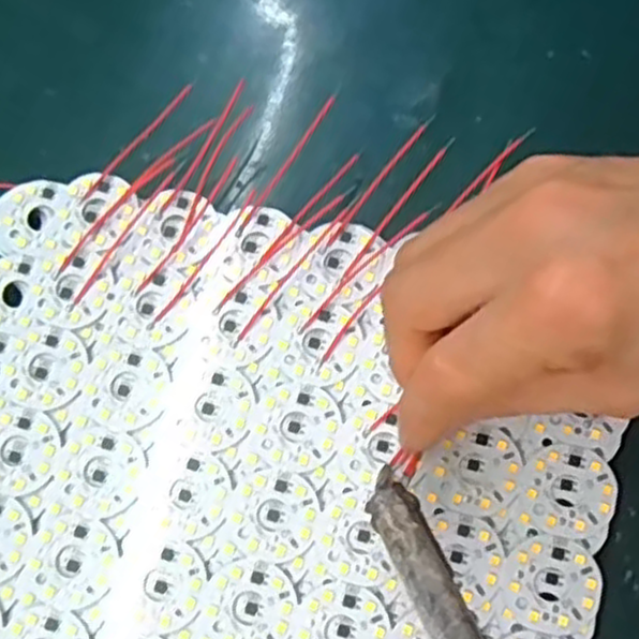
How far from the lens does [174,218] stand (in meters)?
0.304

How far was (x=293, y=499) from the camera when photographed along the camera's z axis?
268mm

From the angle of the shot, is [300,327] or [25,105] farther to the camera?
[25,105]

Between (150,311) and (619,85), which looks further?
(619,85)

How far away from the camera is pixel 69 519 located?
0.269 metres

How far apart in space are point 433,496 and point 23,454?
14.2 centimetres

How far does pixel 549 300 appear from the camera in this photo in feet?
0.629

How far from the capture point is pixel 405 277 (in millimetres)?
236

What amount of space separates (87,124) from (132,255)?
0.074 meters

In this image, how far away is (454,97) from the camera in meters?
0.333

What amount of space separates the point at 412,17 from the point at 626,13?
0.282ft

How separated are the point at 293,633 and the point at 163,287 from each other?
0.129 meters

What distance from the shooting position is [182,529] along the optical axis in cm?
26.6

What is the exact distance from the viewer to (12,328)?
294 millimetres

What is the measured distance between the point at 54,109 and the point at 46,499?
16.3cm

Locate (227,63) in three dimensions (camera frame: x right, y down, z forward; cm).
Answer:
(-3.8, -10.3, 34.4)

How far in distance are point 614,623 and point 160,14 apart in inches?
11.67

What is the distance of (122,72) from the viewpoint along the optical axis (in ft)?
1.137

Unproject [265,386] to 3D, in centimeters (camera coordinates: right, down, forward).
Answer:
(-1.9, 2.4, 28.2)

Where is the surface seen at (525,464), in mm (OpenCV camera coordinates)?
(69, 49, 268)
